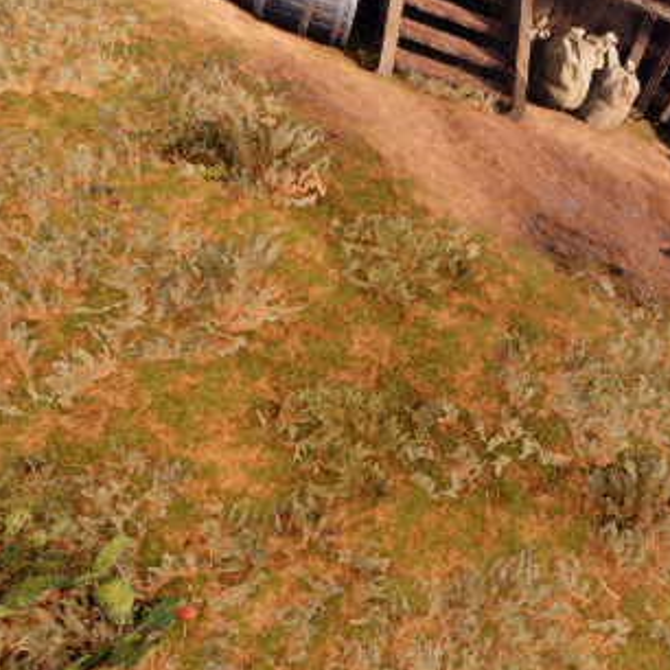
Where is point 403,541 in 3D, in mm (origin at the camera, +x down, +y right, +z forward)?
(870, 298, 2877)

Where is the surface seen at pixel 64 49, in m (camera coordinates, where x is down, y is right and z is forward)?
(-1.54, -1.43, 4.22)

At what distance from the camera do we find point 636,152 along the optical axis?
254 inches

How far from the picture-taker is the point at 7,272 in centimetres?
333

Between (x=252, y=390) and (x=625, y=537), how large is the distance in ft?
6.02

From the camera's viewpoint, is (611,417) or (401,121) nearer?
(611,417)

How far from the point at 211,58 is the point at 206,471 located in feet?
9.38

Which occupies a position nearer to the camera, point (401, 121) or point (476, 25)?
point (401, 121)

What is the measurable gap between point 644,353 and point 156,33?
354 centimetres

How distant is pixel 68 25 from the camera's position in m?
4.16

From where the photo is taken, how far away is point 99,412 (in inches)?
120

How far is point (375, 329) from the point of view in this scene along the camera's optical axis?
139 inches

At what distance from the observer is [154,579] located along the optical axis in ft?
8.85

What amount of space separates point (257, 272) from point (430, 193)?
1.40m

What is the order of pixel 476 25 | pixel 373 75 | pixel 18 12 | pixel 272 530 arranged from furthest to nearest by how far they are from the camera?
pixel 476 25 → pixel 373 75 → pixel 18 12 → pixel 272 530

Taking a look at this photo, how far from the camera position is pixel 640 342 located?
12.6 ft

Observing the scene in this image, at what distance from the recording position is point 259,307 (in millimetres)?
3410

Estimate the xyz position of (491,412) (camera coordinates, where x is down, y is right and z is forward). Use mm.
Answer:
(387, 780, 3357)

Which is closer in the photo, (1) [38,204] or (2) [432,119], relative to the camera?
(1) [38,204]

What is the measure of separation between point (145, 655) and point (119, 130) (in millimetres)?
2721

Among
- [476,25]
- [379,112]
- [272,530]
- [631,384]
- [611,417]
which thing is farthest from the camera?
[476,25]

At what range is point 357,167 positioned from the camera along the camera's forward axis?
4324mm

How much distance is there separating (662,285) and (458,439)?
7.11 ft
